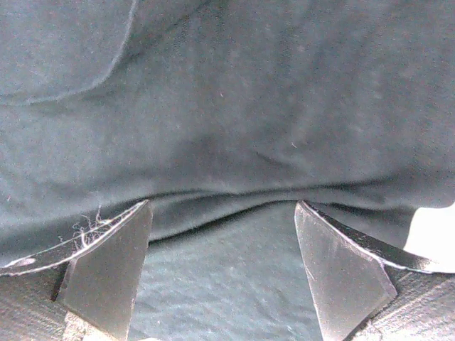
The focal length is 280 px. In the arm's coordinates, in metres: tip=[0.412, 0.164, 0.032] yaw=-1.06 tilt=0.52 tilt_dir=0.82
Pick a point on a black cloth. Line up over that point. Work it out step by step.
Black cloth: at (214, 109)
Spot straight below the gripper: (228, 194)
Gap right in the picture ≈ -0.008 m
Gap up in the picture ≈ 0.049 m
Picture right, in the arm's axes = (cos(yaw), sin(yaw)) = (cos(-1.06), sin(-1.06)) = (0.489, -0.872)
Picture up, in the arm's axes = (-sin(yaw), cos(yaw)) = (0.872, 0.489)
Move = gap right × picture right + gap up × picture up = -0.008 × (0.489, -0.872) + 0.049 × (0.872, 0.489) = (0.039, 0.031) m
New position = tip + move = (0.412, 0.164) + (0.039, 0.031) = (0.451, 0.195) m
Length of the move = √(0.039² + 0.031²) = 0.050 m
Lined up before moving (within 0.02 m)? 0.050 ≥ 0.02, so no
